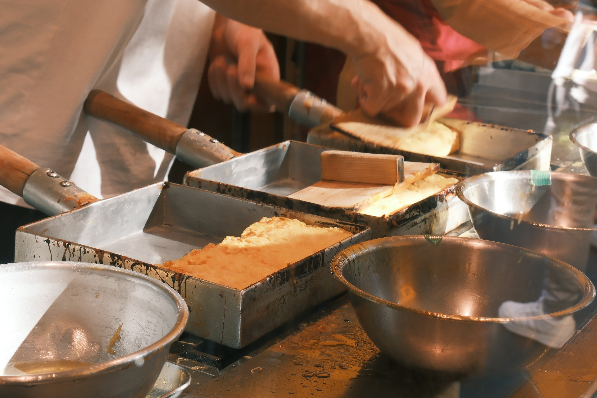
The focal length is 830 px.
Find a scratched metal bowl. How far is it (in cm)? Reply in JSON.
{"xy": [451, 299], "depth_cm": 65.8}
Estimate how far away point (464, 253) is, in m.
0.653
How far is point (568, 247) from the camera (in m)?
0.667
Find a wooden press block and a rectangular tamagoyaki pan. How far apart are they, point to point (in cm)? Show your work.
Wooden press block: at (363, 175), depth ~ 87.3 cm
Rectangular tamagoyaki pan: at (273, 166), depth ~ 97.5 cm
Difference across the image ~ 9.8 cm
Depth difference = 97.5 - 87.3 = 10.2 cm
Straight-line distance = sqrt(difference across the image**2 + depth difference**2) = sqrt(9.8**2 + 10.2**2) = 14.1 cm
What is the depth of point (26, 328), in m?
0.577
